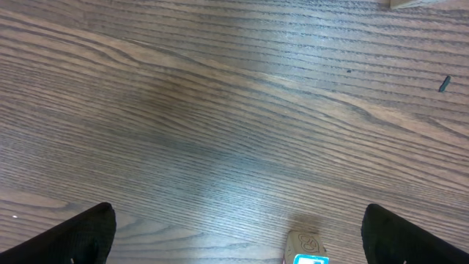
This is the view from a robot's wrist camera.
how far do the fingers have to go forward to get to the blue block at pixel (308, 252)
Options: 1.0 inches | 2.9 inches | 1.6 inches
-> 2.9 inches
Where is the blue block at pixel (308, 252) vertically relative to where my hand is pointing, in the wrist camera image?
Options: down: 4.6 inches | up: 4.6 inches
-> down: 4.6 inches
left shift needed to align gripper with the blue block at pixel (308, 252)?
Options: No | Yes
-> No
